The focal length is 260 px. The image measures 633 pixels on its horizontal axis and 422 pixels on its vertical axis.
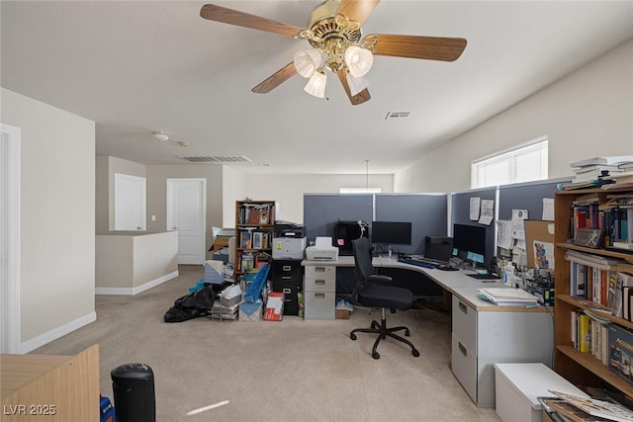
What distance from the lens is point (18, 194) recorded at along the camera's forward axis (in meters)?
2.41

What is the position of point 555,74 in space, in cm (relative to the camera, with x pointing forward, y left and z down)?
(207, -190, -108)

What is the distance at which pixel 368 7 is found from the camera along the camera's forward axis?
117 centimetres

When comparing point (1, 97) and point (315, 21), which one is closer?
point (315, 21)

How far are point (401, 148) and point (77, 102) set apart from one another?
4.37m

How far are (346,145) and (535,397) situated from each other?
3.71m

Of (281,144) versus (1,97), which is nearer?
(1,97)

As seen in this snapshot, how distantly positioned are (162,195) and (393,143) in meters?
5.23

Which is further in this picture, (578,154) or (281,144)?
(281,144)

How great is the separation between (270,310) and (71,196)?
260 centimetres

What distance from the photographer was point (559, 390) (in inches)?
58.7

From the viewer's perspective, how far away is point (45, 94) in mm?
2436

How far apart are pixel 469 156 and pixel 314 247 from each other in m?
2.48

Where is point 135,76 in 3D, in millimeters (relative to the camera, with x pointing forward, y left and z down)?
(2133, 1483, -1099)

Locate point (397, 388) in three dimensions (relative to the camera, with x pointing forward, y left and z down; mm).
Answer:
(2008, -620, 1369)

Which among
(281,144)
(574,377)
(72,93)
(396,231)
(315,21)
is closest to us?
(315,21)

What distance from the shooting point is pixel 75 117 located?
2.96 m

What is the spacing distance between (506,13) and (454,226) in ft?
7.45

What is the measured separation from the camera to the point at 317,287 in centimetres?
323

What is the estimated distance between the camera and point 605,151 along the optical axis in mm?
1825

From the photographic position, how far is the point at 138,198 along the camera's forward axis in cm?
593

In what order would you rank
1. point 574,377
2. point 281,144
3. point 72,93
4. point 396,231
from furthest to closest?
1. point 281,144
2. point 396,231
3. point 72,93
4. point 574,377

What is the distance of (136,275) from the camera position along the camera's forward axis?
13.8 feet
